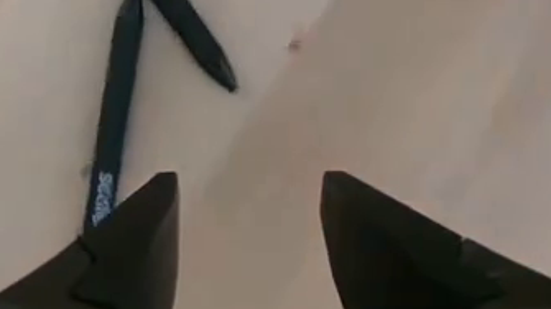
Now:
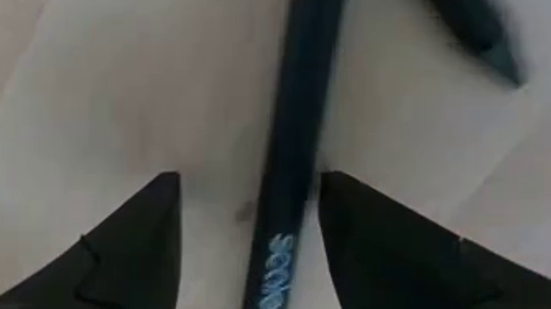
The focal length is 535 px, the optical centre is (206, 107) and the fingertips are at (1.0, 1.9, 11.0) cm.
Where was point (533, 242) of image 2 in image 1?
[255, 193]
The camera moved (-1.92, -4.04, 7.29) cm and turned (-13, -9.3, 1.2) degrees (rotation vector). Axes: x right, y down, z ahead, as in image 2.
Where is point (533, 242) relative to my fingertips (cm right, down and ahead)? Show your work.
Match in image 1: (255, 193)
Lens distortion: small
Corrected for the turn = (255, 193) rotated by (13, 9.3, -1.2) degrees = (345, 69)
Disparity in x = 345 - 533 = -188 px
Pixels from centre = 345 - 206 = 139 px
Depth = (focal length · move right - pixels from centre · move ahead) / disparity = (535 · (-1.92) - 139 · 7.29) / (-188) = (-1027.2 - 1013.31) / (-188) = -2040.51 / (-188) = 10.9 cm
Right of the camera = (x - centre x) · depth / focal length = (533 - 206) · 10.9 / 535 = 6.7 cm
Down from the camera = (y - centre y) · depth / focal length = (242 - 107) · 10.9 / 535 = 2.8 cm
Offset = (right, down, depth) - fingertips = (6.7, 2.8, 10.9) - (1.0, 1.9, 11.0) = (5.7, 0.9, -0.1) cm
Would closing now pinch that exact spot? no
